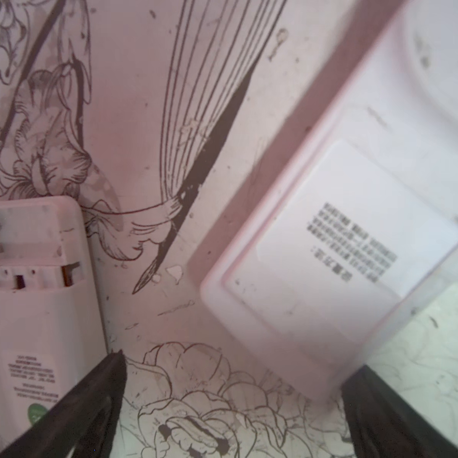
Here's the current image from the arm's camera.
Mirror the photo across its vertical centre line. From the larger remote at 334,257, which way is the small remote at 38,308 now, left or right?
right

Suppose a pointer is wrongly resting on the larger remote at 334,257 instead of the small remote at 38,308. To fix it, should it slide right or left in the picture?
left

